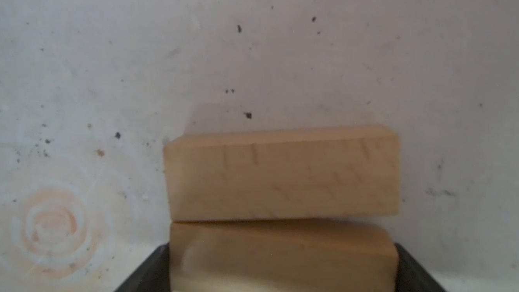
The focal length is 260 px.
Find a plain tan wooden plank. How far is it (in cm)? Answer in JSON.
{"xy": [320, 172], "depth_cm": 8.2}
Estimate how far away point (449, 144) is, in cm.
9.2
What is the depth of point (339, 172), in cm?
8.1
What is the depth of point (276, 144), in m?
0.082
